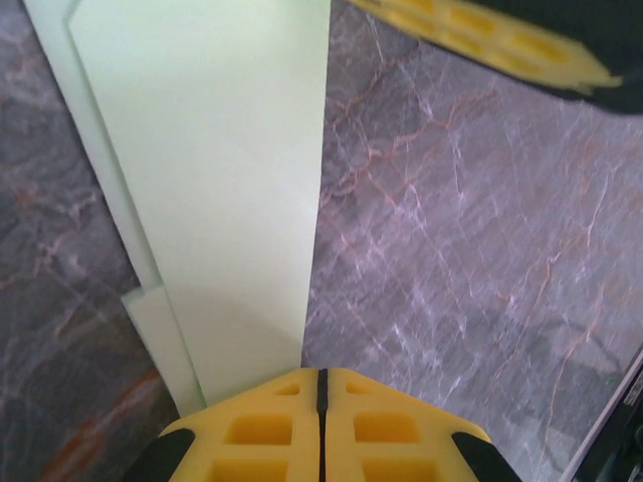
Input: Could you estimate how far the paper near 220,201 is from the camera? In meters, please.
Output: About 0.076 meters.
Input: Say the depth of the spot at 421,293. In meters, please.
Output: About 0.122 meters.
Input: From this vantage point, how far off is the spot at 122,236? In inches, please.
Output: About 2.6 inches.
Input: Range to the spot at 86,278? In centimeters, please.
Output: About 6.5 centimeters.
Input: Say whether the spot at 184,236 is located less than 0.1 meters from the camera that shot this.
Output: Yes.
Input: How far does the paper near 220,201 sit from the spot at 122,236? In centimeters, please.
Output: About 1.8 centimeters.
